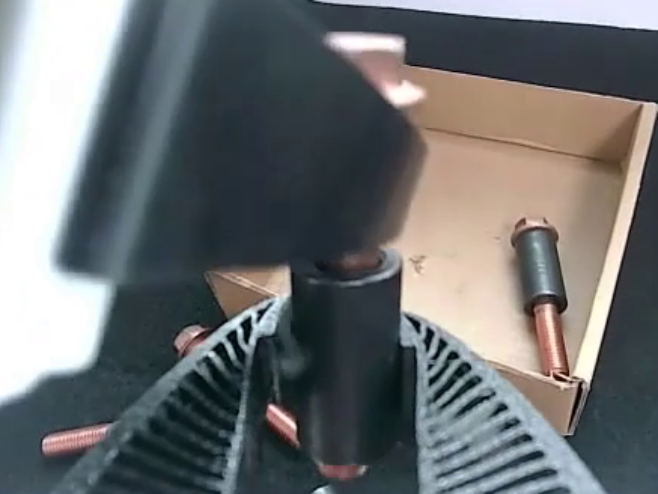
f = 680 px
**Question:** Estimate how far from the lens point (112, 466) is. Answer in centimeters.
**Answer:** ~9.0 cm.

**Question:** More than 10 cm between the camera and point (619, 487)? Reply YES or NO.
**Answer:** YES.

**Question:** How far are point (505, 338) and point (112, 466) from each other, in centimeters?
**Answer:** ~21.5 cm.

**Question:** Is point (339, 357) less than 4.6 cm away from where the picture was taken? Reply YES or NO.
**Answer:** NO.

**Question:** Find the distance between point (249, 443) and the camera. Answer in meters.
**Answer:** ~0.101 m.

